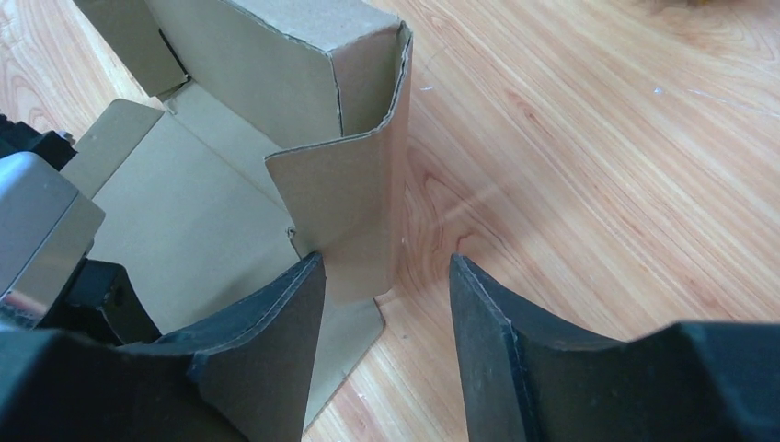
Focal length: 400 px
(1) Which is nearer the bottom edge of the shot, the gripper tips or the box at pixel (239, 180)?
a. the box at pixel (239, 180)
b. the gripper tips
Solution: b.
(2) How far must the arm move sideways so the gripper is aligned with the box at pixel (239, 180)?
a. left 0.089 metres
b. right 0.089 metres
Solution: a.
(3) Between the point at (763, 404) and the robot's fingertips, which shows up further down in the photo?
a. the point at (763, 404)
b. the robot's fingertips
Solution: a.
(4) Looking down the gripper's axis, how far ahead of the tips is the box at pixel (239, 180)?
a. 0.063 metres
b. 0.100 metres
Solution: b.
